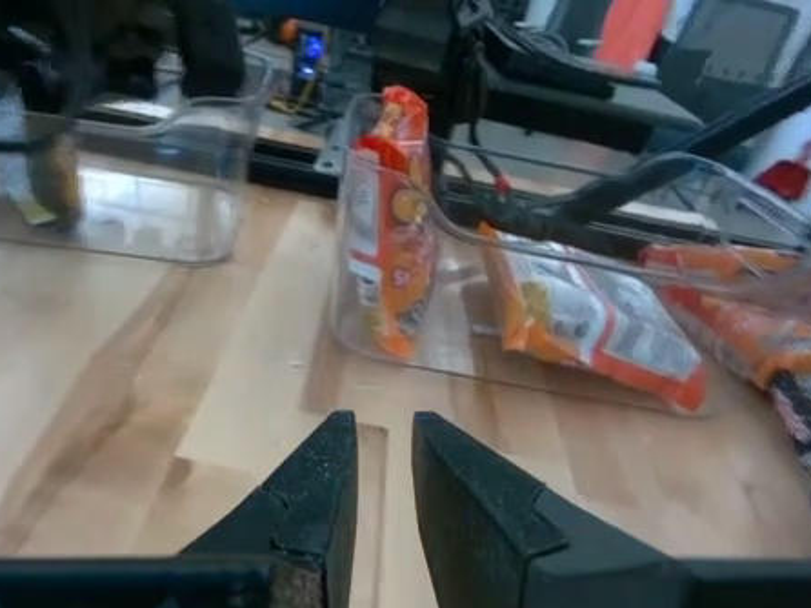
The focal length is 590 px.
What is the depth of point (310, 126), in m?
0.628
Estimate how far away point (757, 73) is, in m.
3.093
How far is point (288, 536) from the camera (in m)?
0.062
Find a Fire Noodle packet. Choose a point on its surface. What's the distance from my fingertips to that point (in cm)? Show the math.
Where the fingertips would meet: at (387, 436), depth ≈ 11.0 cm
Fire Noodle packet: at (584, 317), depth ≈ 31.8 cm
Ahead = object depth - fingertip depth = 31.8 - 11.0 = 20.8 cm
Right of the fingertips ≈ 12.6 cm
Down from the fingertips ≈ -2.7 cm
Straight-line distance = √(ahead² + right² + down²) = √(20.8² + 12.6² + (-2.7)²) = 24.5 cm
